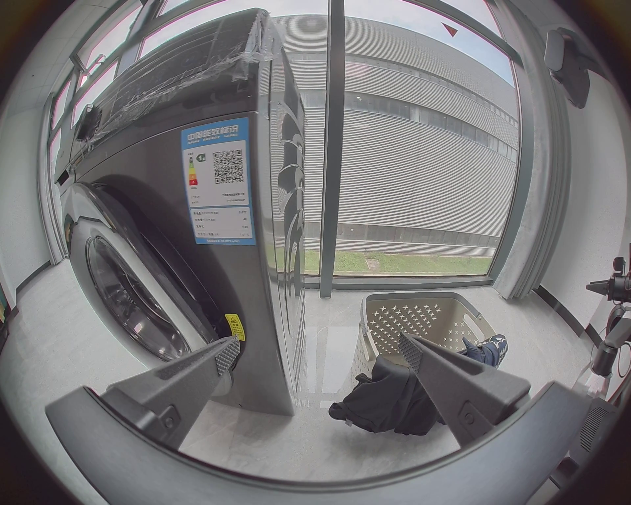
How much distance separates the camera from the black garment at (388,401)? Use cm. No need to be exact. 25
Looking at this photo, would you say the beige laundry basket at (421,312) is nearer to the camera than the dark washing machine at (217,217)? no
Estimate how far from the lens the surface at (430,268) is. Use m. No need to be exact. 1.09
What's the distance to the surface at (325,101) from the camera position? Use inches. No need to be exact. 24
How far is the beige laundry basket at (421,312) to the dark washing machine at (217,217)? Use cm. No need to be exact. 63
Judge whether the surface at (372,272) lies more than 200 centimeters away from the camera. no
